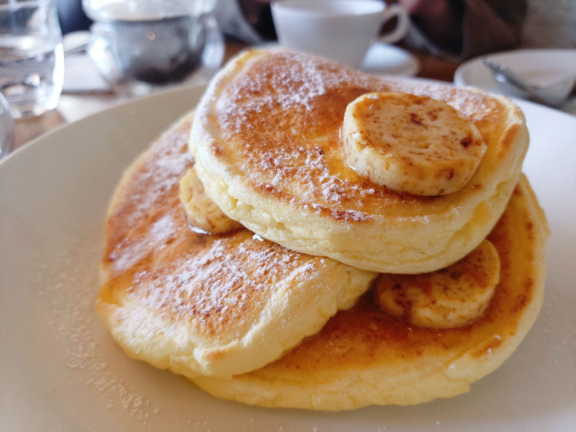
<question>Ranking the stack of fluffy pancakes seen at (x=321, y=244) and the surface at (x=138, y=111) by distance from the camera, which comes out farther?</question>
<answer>The more distant is the surface at (x=138, y=111).</answer>
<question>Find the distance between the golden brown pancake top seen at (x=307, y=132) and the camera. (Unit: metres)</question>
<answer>It's roughly 0.237 m from the lens.</answer>
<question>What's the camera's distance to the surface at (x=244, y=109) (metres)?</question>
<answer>0.247 m, roughly.</answer>
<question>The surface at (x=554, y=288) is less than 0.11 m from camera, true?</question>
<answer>No.</answer>
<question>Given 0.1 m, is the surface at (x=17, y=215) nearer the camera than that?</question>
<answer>No.</answer>
